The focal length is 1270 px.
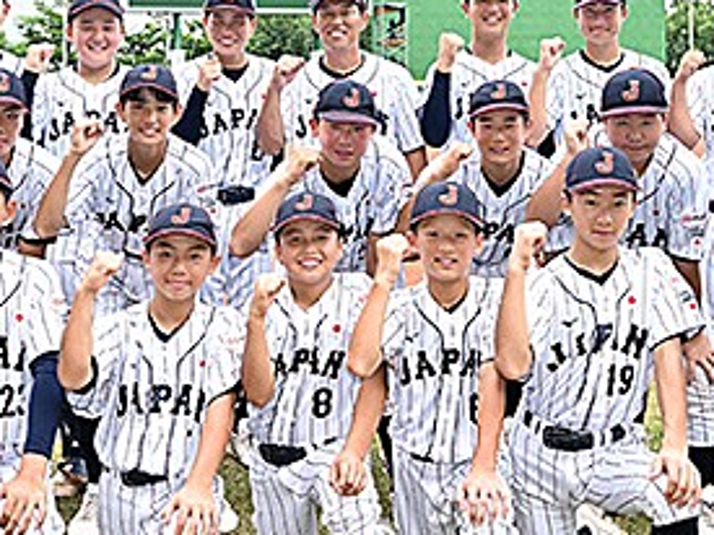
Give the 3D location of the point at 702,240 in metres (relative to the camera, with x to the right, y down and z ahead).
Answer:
(1.28, -0.10, 4.72)

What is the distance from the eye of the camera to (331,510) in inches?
142

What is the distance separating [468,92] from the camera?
4956 mm

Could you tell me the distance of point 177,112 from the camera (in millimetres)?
4634

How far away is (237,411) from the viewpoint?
13.1ft

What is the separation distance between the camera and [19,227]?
15.2 ft

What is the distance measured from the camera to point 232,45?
5.09m

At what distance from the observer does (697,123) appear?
498 cm

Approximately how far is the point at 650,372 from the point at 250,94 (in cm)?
215

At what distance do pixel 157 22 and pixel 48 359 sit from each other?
33375 mm

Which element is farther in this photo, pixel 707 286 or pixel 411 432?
pixel 707 286

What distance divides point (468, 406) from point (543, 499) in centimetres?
34

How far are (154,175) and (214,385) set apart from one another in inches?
50.3

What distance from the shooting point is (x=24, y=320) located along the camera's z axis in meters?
3.66

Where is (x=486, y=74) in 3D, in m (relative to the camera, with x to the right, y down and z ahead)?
(0.51, -0.76, 4.99)

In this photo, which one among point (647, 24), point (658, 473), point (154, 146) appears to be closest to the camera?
point (658, 473)

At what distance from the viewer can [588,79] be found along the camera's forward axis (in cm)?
496

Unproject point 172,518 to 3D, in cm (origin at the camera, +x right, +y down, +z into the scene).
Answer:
(-49, 66, 339)

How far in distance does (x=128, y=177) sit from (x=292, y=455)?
136cm

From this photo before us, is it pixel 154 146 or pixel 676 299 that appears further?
pixel 154 146

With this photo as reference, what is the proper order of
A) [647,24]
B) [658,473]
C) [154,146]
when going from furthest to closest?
[647,24], [154,146], [658,473]

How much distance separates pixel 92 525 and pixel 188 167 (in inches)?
52.6

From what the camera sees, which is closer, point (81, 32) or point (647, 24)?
point (81, 32)
